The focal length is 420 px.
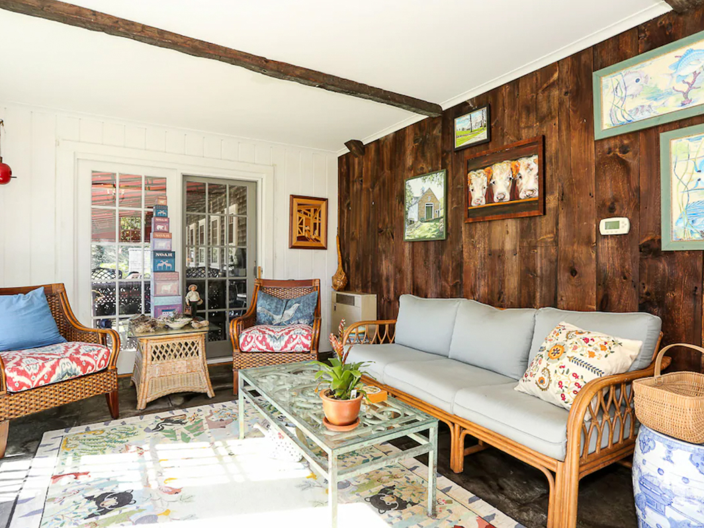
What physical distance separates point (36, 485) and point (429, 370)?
2.13m

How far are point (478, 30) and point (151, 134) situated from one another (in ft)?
10.7

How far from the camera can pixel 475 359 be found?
2698 mm

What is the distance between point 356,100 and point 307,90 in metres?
0.45

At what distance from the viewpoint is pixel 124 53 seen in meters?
2.80

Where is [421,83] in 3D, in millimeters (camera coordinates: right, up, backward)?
(539, 1393, -3225)

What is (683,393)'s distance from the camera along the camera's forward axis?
1831 mm

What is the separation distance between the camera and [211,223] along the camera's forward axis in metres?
4.61

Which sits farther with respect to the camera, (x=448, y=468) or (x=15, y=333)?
(x=15, y=333)

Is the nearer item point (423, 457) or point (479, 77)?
point (423, 457)

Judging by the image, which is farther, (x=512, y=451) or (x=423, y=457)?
(x=423, y=457)

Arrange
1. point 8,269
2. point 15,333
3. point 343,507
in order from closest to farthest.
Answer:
point 343,507 → point 15,333 → point 8,269

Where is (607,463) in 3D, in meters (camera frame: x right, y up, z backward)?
(1.16, -0.91, -1.89)

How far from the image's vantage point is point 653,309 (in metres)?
2.28

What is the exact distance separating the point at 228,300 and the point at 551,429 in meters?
3.70

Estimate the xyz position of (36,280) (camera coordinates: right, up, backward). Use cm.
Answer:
(-279, -14, -376)

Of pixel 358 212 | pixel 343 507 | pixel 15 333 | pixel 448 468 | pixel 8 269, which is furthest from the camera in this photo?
pixel 358 212

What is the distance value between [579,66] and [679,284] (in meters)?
1.46

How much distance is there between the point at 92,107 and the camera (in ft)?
12.3

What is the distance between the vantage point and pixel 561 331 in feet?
7.23

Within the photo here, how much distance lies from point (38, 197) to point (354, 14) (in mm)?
3231

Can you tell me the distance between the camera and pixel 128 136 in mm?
4118

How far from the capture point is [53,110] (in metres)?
3.79
